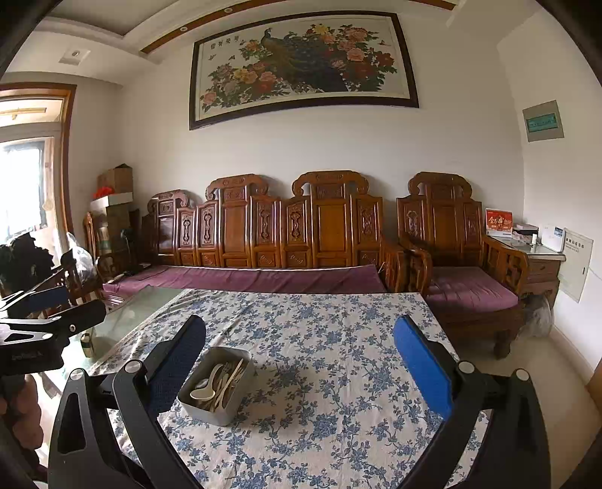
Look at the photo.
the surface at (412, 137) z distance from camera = 135.2 cm.
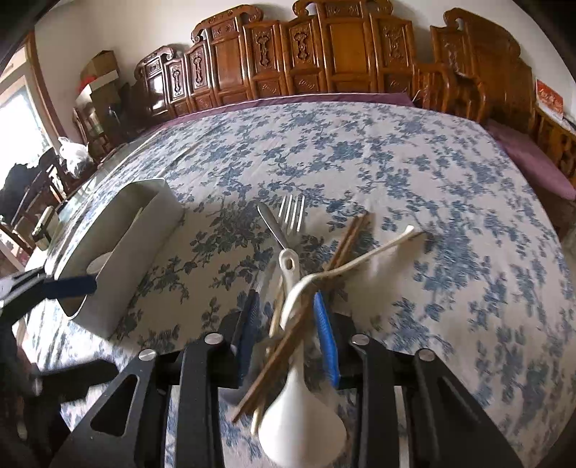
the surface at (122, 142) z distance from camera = 129.3 cm.
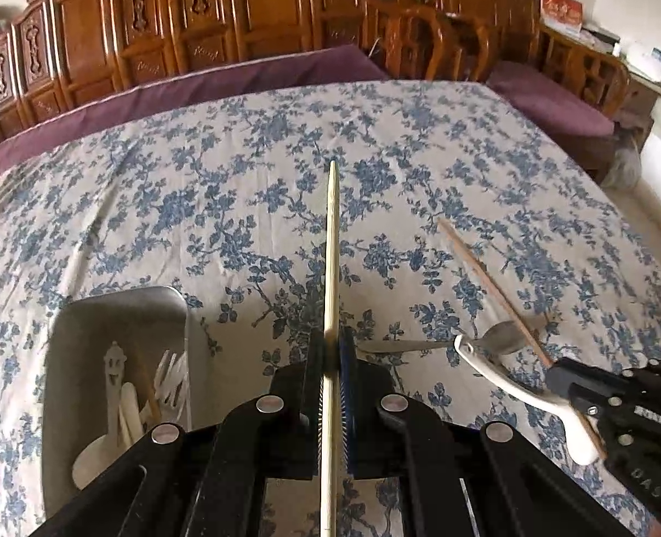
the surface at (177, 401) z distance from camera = 21.6 cm.
